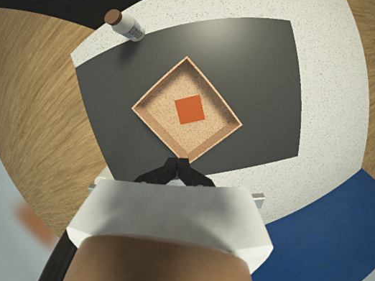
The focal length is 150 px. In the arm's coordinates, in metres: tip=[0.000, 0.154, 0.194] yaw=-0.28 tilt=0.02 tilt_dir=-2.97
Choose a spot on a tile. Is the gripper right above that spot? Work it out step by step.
Tile: pixel (190, 109)
Spot straight below the gripper: (189, 111)
Error right in the picture ≈ 0.002 m
Error up in the picture ≈ 0.005 m
Picture right, in the arm's axes = (cos(yaw), sin(yaw)) = (cos(-0.28), sin(-0.28)) = (0.961, -0.276)
Picture up, in the arm's axes = (-sin(yaw), cos(yaw)) = (0.276, 0.961)
Move = error right · picture right + error up · picture up = 0.002 · (0.961, -0.276) + 0.005 · (0.276, 0.961) = (0.003, 0.004) m
New position = tip + move = (0.000, 0.154) + (0.003, 0.004) = (0.003, 0.158) m
Length of the move = √(0.003² + 0.004²) = 0.005 m
Lined up (within 0.02 m)? 0.005 < 0.02, so yes
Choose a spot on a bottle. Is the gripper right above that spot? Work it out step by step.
Bottle: pixel (125, 25)
Spot straight below the gripper: (189, 111)
Error right in the picture ≈ -0.122 m
Error up in the picture ≈ 0.188 m
Picture right, in the arm's axes = (cos(yaw), sin(yaw)) = (cos(-0.28), sin(-0.28)) = (0.961, -0.276)
Picture up, in the arm's axes = (-sin(yaw), cos(yaw)) = (0.276, 0.961)
Move = error right · picture right + error up · picture up = -0.122 · (0.961, -0.276) + 0.188 · (0.276, 0.961) = (-0.065, 0.214) m
New position = tip + move = (0.000, 0.154) + (-0.065, 0.214) = (-0.065, 0.368) m
Length of the move = √((-0.065)² + 0.214²) = 0.224 m
Lined up (within 0.02 m)? 0.224 ≥ 0.02, so no
